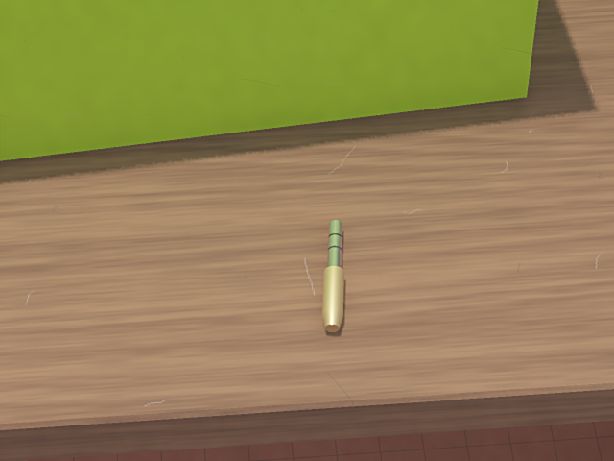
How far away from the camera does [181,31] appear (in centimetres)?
84.1

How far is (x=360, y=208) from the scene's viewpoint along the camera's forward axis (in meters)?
0.87

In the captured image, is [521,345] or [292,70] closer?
[521,345]

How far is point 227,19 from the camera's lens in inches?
33.08

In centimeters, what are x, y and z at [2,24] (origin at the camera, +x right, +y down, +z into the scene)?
(-13.7, -9.2, 82.0)

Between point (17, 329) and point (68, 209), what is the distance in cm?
7.4

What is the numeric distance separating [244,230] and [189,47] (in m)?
0.09

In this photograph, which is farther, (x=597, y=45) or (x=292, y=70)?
(x=597, y=45)

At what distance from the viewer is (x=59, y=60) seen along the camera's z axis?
33.16 inches

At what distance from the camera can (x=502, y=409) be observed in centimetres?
80.5

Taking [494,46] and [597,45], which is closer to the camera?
[494,46]

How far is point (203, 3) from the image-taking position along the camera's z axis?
2.724ft

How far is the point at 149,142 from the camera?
2.928 feet

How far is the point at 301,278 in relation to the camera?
2.753 feet

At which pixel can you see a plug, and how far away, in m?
(333,279), 0.826 m

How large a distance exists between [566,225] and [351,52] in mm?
130

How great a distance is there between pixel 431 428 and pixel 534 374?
0.05 meters

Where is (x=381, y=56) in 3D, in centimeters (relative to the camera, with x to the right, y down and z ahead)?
(3.6, -8.3, 87.4)
